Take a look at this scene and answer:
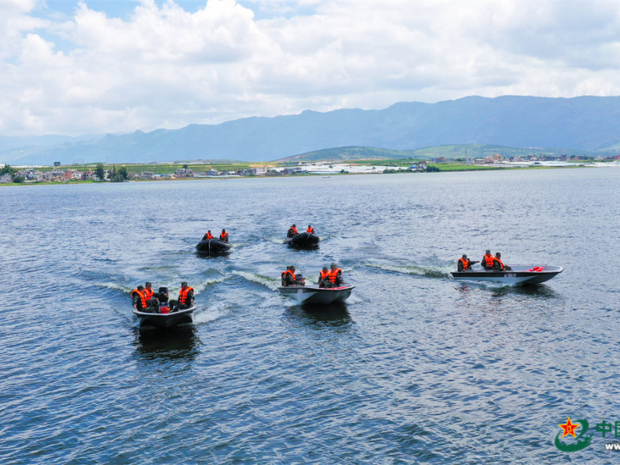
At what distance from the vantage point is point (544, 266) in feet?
144

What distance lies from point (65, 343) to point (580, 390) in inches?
1084

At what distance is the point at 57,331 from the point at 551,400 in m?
28.4

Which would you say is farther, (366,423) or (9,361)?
(9,361)

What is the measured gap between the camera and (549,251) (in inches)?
2322

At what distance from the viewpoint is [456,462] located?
19.1 metres

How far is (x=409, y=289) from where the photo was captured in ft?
143

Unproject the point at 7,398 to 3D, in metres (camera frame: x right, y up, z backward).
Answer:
(-13.81, -7.57, -23.93)

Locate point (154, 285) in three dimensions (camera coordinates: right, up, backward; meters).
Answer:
(-13.27, -4.51, -45.21)

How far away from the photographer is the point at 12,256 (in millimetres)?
63646

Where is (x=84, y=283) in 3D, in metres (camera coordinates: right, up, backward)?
(-20.38, -4.63, -47.63)

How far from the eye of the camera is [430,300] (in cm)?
3988

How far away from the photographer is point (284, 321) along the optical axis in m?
35.8

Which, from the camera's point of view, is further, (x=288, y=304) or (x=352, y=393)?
(x=288, y=304)

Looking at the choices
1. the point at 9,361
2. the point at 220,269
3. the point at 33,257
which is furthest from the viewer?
the point at 33,257

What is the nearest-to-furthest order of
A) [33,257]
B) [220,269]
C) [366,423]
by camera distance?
[366,423], [220,269], [33,257]

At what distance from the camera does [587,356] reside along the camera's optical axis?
28.1 meters

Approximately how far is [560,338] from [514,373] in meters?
6.61

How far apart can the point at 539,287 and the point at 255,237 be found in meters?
42.3

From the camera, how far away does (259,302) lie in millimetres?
40673

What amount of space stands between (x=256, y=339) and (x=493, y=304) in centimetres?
1791

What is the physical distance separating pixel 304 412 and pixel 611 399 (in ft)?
43.2

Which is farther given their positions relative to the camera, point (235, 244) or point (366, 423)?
point (235, 244)
